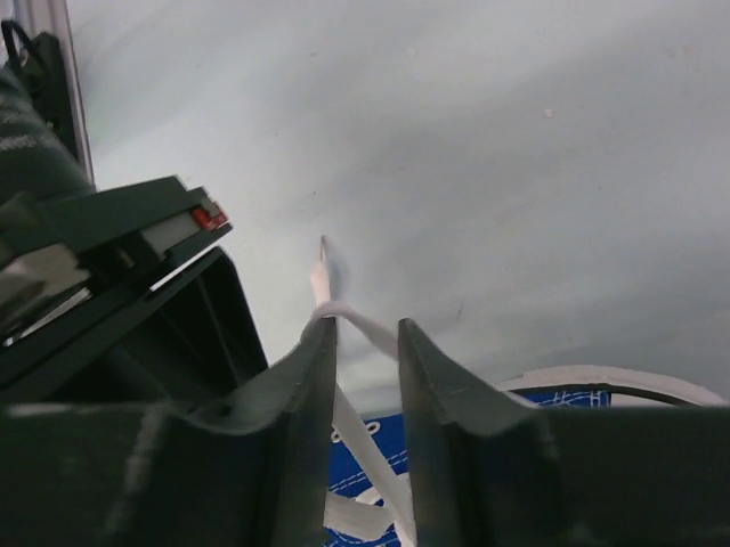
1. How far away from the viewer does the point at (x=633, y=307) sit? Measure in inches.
8.0
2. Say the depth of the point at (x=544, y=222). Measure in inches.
8.7
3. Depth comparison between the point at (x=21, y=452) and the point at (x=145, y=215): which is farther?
point at (x=145, y=215)
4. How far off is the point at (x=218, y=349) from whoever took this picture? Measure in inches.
5.4
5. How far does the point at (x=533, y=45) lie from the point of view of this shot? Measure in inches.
9.1
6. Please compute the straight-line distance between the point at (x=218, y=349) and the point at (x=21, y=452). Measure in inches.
4.2
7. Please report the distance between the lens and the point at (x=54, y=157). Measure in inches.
3.9
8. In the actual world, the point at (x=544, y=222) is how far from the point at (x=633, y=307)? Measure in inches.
2.2
